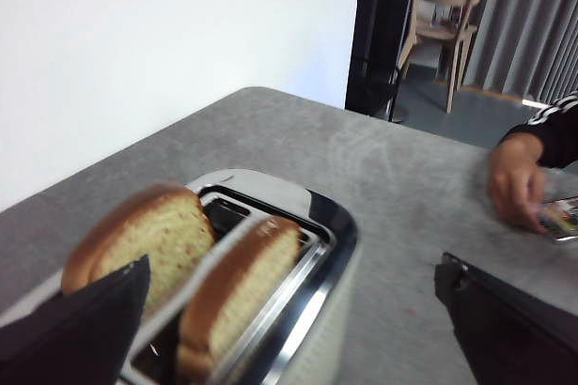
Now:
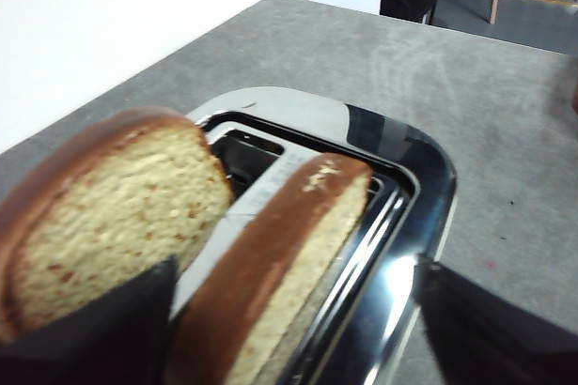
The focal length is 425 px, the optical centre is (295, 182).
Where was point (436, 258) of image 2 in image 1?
[341, 285]
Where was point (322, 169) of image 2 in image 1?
[268, 223]
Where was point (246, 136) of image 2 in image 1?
[225, 202]
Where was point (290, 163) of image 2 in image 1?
[252, 221]
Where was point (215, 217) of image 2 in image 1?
[201, 255]
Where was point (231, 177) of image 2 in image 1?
[213, 229]
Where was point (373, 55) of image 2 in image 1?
[331, 140]
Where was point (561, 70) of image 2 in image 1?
[480, 162]
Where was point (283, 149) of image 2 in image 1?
[248, 212]
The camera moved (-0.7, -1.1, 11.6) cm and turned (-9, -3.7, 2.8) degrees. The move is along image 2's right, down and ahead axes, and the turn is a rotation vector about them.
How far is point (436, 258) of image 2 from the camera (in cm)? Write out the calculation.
Same point in image 1: (341, 285)
Lens distortion: small
Without the rotation = (341, 285) rotated by (9, 3.7, -2.8) degrees = (371, 214)
Parallax in x = 371 − 436 = -65 px
Pixels from centre = 371 − 295 = 76 px
Depth = (focal length × move right − pixels from centre × move ahead) / parallax = (425 × (-0.7) − 76 × 11.6) / (-65) = (-297.5 − 881.6) / (-65) = -1179.1 / (-65) = 18.1 cm
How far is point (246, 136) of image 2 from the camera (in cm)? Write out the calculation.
Same point in image 1: (225, 202)
Lens distortion: small
Without the rotation = (225, 202) rotated by (9, 3.7, -2.8) degrees = (252, 138)
Parallax in x = 252 − 246 = 6 px, too small to triangulate
Depth ≈ 23.5 cm
